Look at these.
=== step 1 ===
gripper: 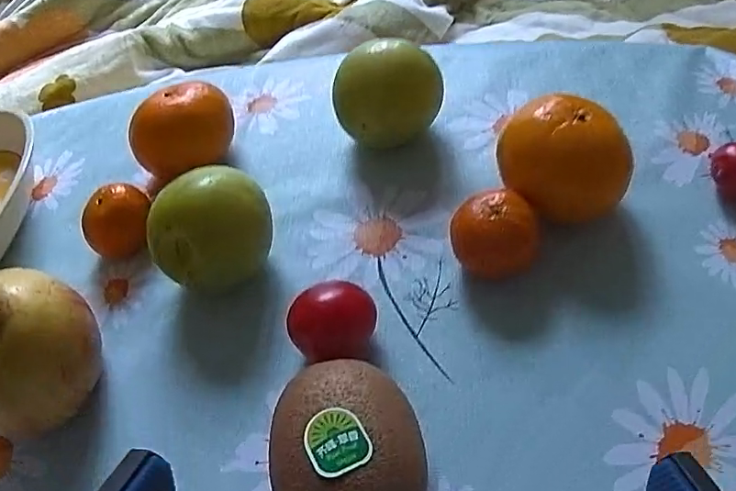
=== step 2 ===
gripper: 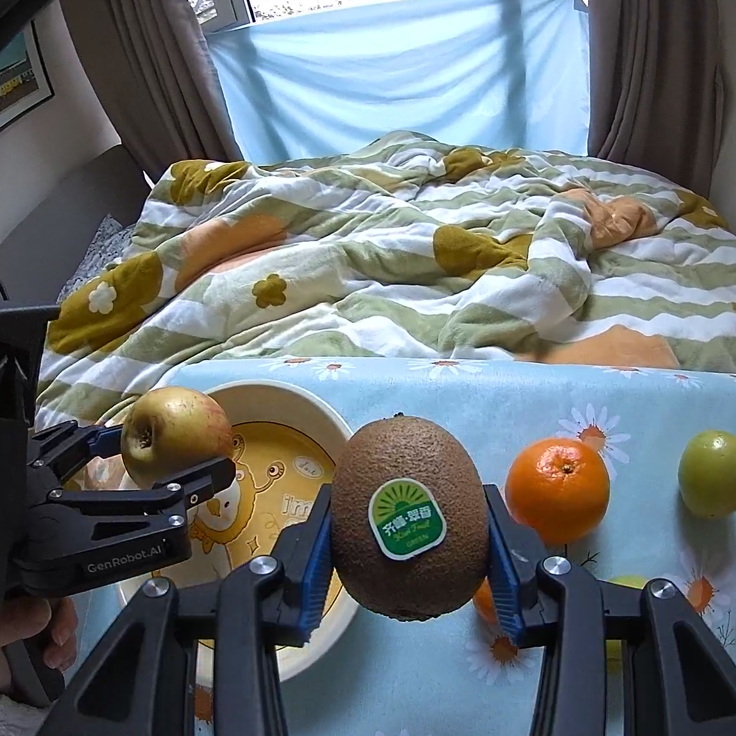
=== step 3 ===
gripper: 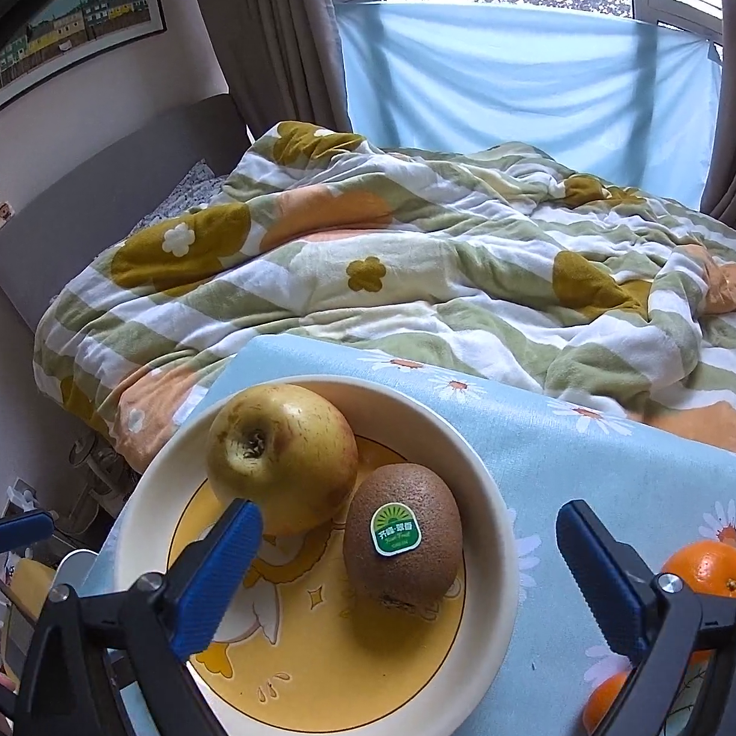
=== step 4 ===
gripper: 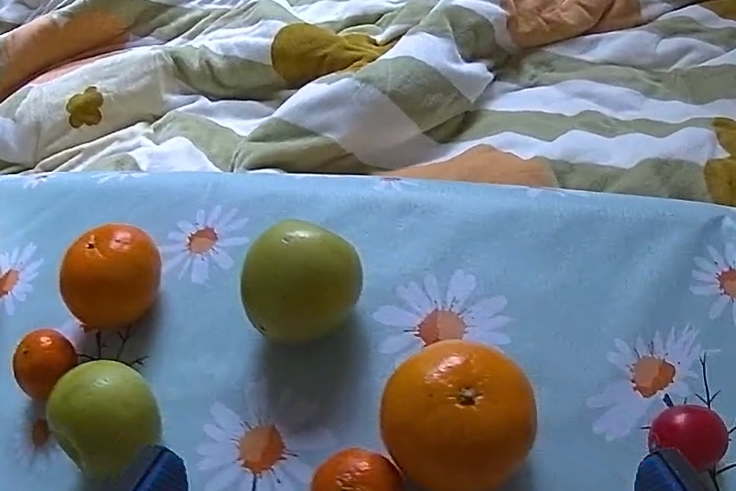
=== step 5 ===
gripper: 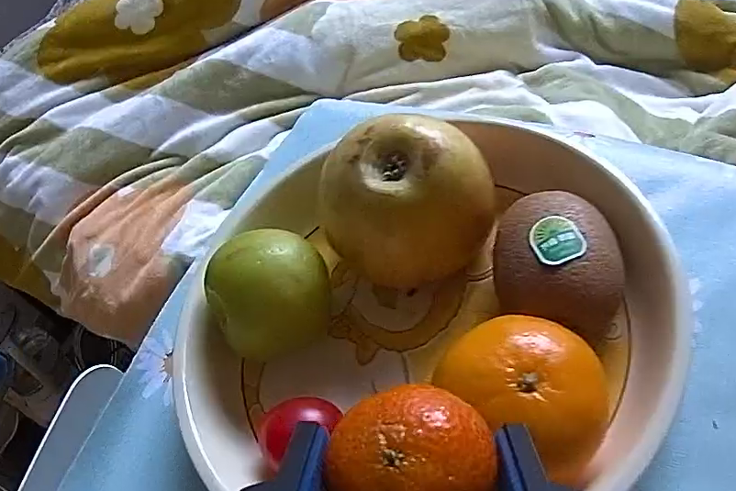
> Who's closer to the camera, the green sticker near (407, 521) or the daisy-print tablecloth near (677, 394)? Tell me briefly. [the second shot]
The green sticker, it seems.
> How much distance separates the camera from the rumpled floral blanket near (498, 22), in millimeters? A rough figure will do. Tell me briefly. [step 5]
Depth: 591 millimeters.
